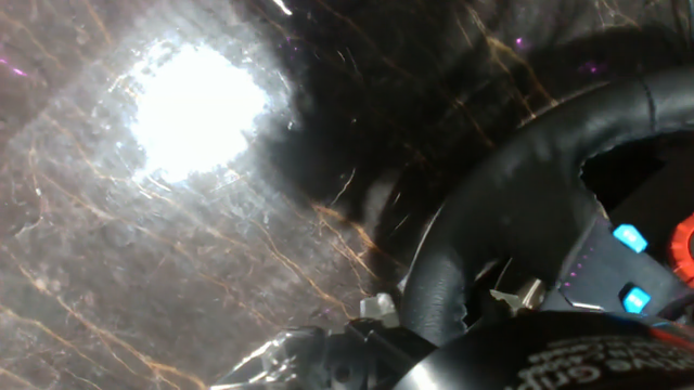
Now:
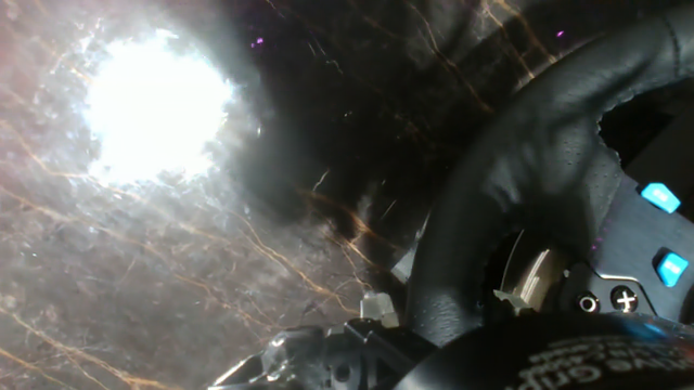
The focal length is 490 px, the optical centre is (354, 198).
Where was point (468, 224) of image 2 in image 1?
[458, 249]
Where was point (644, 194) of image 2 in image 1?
[615, 234]
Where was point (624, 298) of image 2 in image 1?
hidden
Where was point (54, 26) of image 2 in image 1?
[115, 52]
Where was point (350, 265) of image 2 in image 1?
[356, 277]
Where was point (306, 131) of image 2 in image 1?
[324, 154]
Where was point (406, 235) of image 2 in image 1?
[408, 254]
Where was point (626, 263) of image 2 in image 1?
[595, 294]
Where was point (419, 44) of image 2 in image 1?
[430, 84]
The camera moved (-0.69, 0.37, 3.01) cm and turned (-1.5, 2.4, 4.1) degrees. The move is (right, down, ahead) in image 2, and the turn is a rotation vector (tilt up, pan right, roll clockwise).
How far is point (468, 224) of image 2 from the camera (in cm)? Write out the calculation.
Match in image 1: (458, 249)
Lens distortion: small
Corrected for the turn = (458, 249) rotated by (1.5, -2.4, -4.1) degrees = (439, 229)
Shift in x = 439 - 468 = -29 px
Pixels from centre = 439 - 354 = 85 px
Depth = (focal length * move right - pixels from centre * move ahead) / shift = (490 * (-0.69) - 85 * 3.01) / (-29) = (-338.1 - 255.85) / (-29) = -593.95 / (-29) = 20.5 cm
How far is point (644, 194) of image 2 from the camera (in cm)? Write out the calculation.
Match in image 1: (615, 234)
Lens distortion: small
Corrected for the turn = (615, 234) rotated by (1.5, -2.4, -4.1) degrees = (590, 203)
Shift in x = 590 - 644 = -54 px
Pixels from centre = 590 - 354 = 236 px
Depth = (focal length * move right - pixels from centre * move ahead) / shift = (490 * (-0.69) - 236 * 3.01) / (-54) = (-338.1 - 710.36) / (-54) = -1048.46 / (-54) = 19.4 cm
